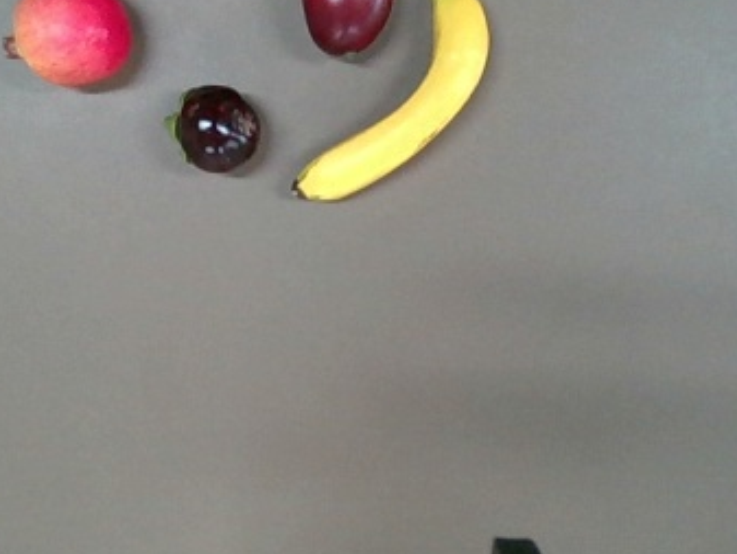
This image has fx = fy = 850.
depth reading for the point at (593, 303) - 0.653 m
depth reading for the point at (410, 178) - 0.634 m
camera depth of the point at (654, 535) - 0.683 m
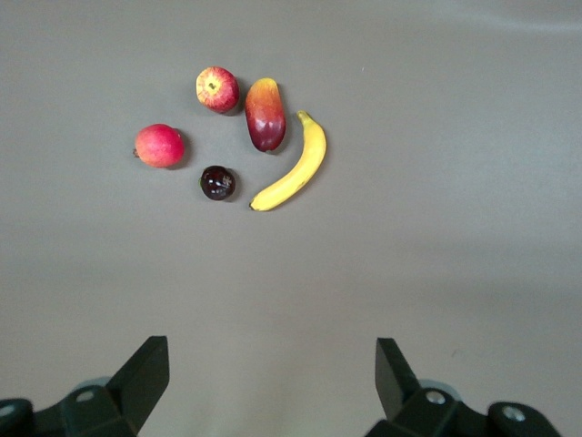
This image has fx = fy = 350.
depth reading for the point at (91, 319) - 0.704 m
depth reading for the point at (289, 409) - 0.678 m
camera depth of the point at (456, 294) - 0.623 m
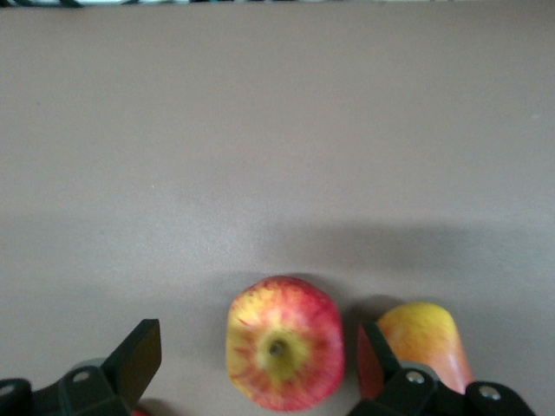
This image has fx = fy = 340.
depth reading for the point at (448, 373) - 0.173 m
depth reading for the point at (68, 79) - 0.266 m
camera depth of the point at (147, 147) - 0.254 m
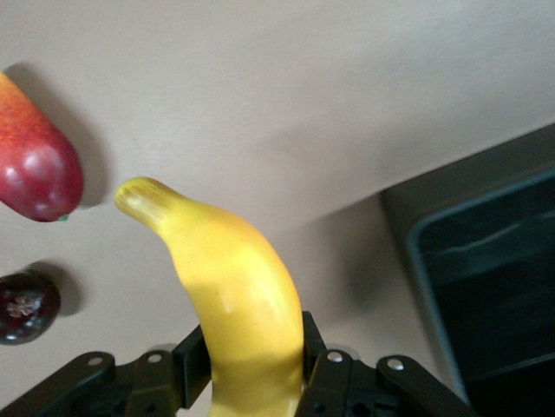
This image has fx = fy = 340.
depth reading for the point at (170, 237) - 0.124 m
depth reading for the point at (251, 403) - 0.116 m
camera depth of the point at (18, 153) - 0.228 m
